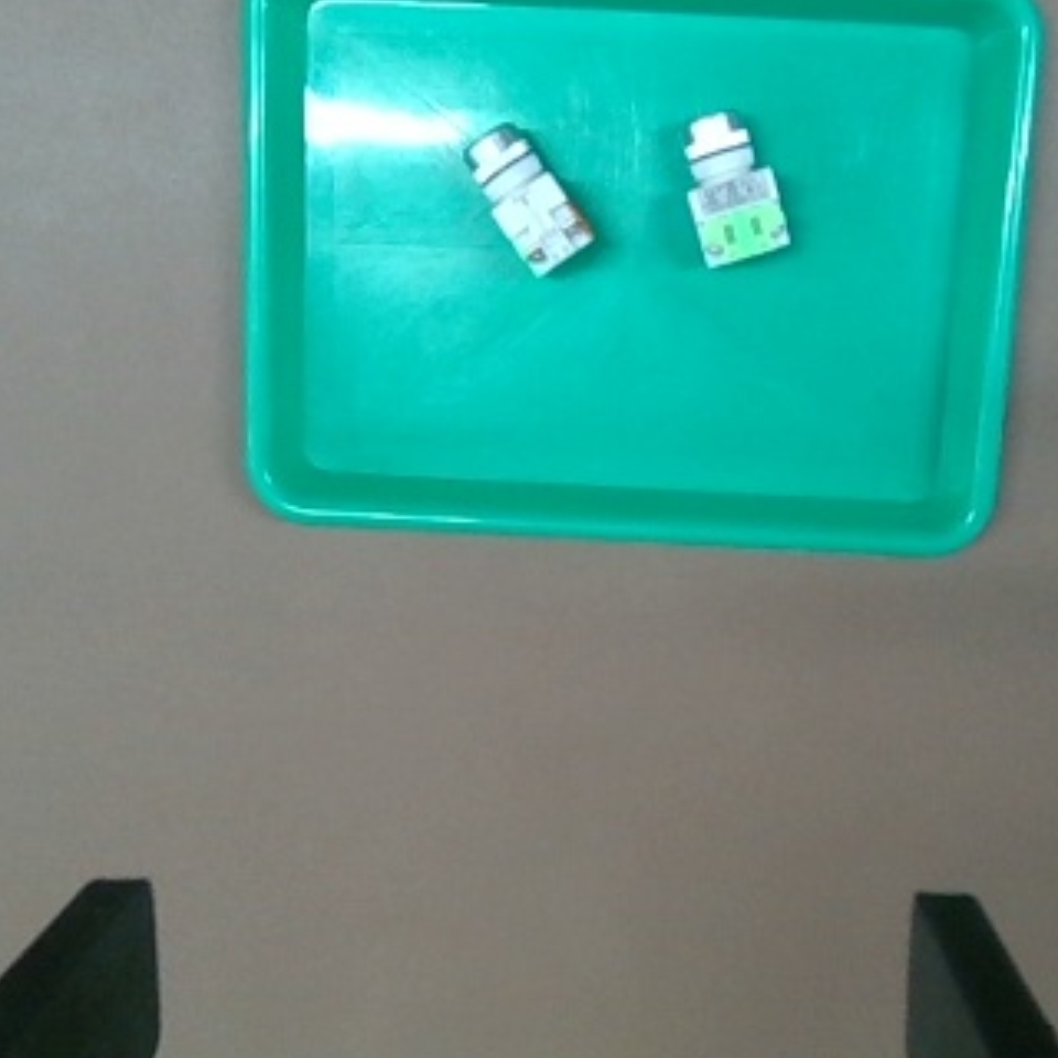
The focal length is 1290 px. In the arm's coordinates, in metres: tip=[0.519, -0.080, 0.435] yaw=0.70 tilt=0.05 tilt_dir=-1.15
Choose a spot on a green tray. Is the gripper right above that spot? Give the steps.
Green tray: at (639, 487)
Spot straight below the gripper: (607, 485)
Error right in the picture ≈ 0.014 m
Error up in the picture ≈ -0.002 m
Picture right, in the arm's axes = (cos(yaw), sin(yaw)) = (cos(0.70), sin(0.70)) = (0.765, 0.644)
Picture up, in the arm's axes = (-sin(yaw), cos(yaw)) = (-0.644, 0.765)
Move = error right × picture right + error up × picture up = 0.014 × (0.765, 0.644) + (-0.002) × (-0.644, 0.765) = (0.012, 0.007) m
Goal = tip + move = (0.519, -0.080) + (0.012, 0.007) = (0.531, -0.073) m
Length of the move = √(0.012² + 0.007²) = 0.014 m
Lined up (within 0.02 m)? 0.014 < 0.02, so yes
